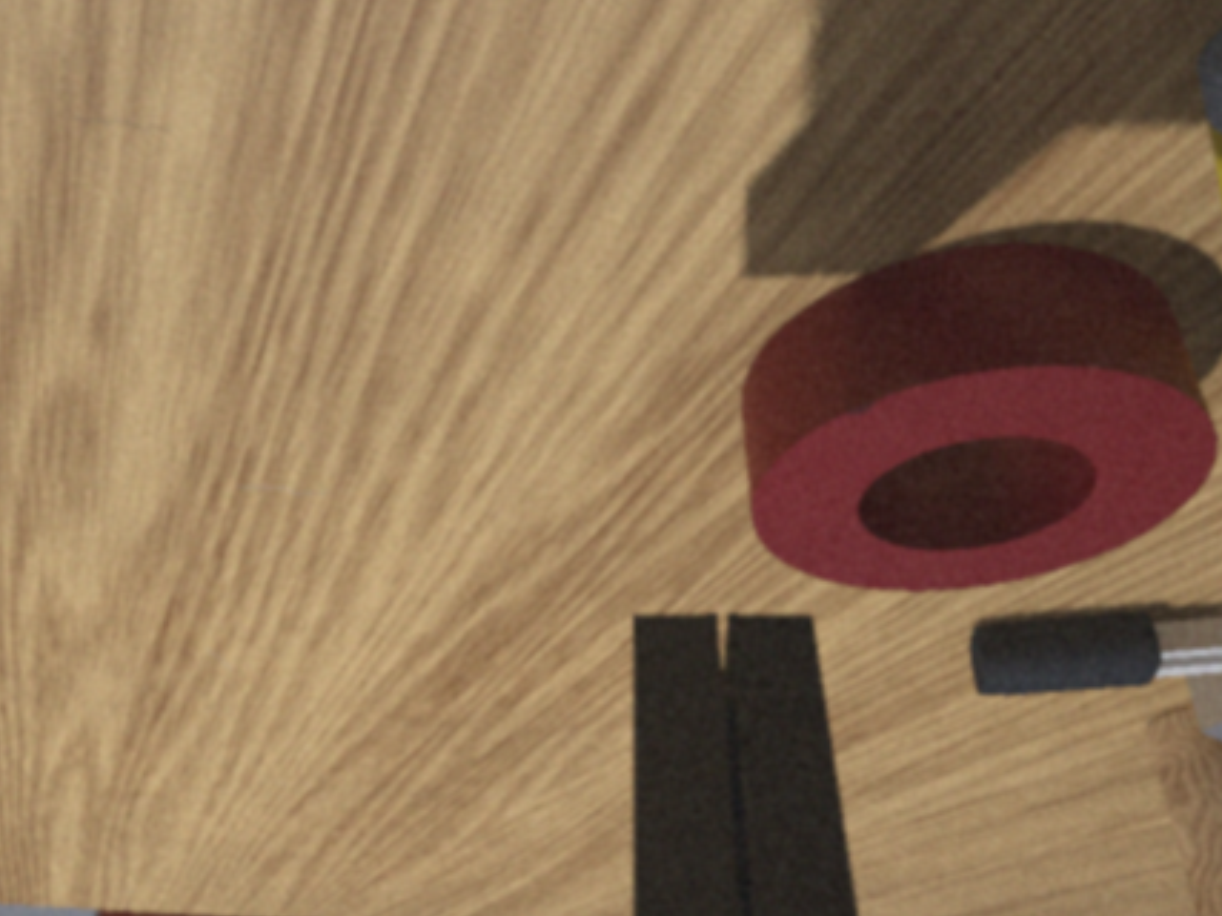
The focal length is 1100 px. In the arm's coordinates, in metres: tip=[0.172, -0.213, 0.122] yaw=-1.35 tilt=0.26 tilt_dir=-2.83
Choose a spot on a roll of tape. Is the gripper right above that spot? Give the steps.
Roll of tape: pixel (968, 379)
Going straight down, the gripper lands at: (691, 289)
Gap right in the image ≈ 0.031 m
Gap up in the image ≈ 0.005 m (as if seen from straight overhead; perspective puts the point's pixel below the landing spot)
Image right, in the arm's axes = (cos(yaw), sin(yaw)) = (cos(-1.35), sin(-1.35)) = (0.219, -0.976)
Image up, in the arm's axes = (-sin(yaw), cos(yaw)) = (0.976, 0.219)
Move = gap right × image right + gap up × image up = 0.031 × (0.219, -0.976) + 0.005 × (0.976, 0.219) = (0.012, -0.029) m
New position = tip + move = (0.172, -0.213) + (0.012, -0.029) = (0.184, -0.242) m
Distance to move = √(0.012² + (-0.029)²) = 0.031 m
Lined up (within 0.02 m)? 0.031 ≥ 0.02, so no
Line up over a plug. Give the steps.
Plug: pixel (1094, 654)
Going straight down, the gripper lands at: (691, 289)
Gap right in the image ≈ 0.088 m
Gap up in the image ≈ -0.106 m
Image right, in the arm's axes = (cos(yaw), sin(yaw)) = (cos(-1.35), sin(-1.35)) = (0.219, -0.976)
Image up, in the arm's axes = (-sin(yaw), cos(yaw)) = (0.976, 0.219)
Move = gap right × image right + gap up × image up = 0.088 × (0.219, -0.976) + (-0.106) × (0.976, 0.219) = (-0.084, -0.109) m
New position = tip + move = (0.172, -0.213) + (-0.084, -0.109) = (0.088, -0.322) m
Distance to move = √((-0.084)² + (-0.109)²) = 0.138 m
Lined up before moving (within 0.02 m)? 0.138 ≥ 0.02, so no
